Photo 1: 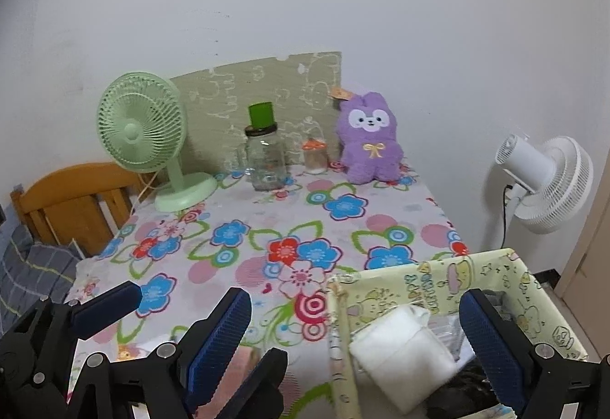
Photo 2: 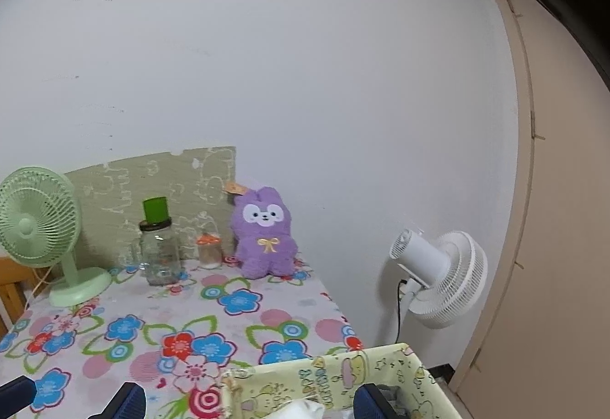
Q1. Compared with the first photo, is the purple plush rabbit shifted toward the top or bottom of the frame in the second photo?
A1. bottom

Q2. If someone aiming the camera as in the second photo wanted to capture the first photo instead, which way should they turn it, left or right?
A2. left

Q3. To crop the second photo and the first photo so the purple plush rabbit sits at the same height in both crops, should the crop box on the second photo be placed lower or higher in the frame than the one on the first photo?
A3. lower

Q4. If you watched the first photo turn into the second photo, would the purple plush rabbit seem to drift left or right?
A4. left

